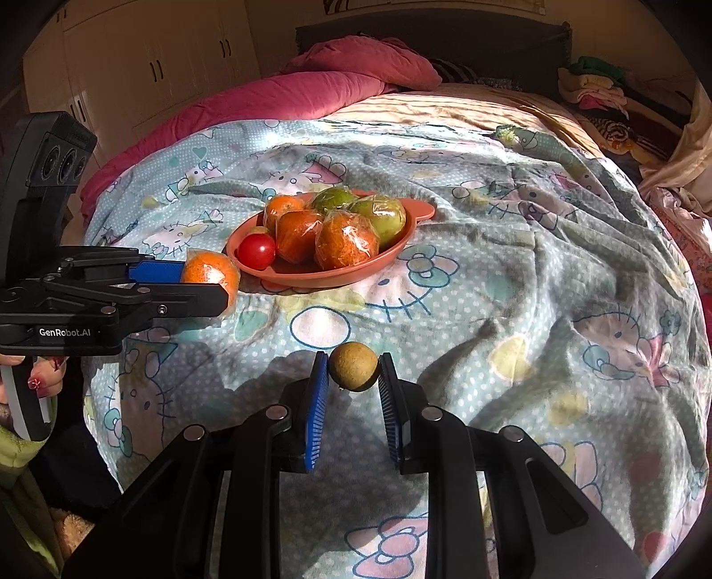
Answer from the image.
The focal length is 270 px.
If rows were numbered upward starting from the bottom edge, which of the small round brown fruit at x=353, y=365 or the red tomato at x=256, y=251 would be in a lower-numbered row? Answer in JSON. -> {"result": "the small round brown fruit"}
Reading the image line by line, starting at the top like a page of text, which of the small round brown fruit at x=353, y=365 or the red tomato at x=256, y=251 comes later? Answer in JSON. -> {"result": "the small round brown fruit"}
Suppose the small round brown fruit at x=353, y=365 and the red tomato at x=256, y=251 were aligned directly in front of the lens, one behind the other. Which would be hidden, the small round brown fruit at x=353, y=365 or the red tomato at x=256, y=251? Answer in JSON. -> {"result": "the red tomato"}
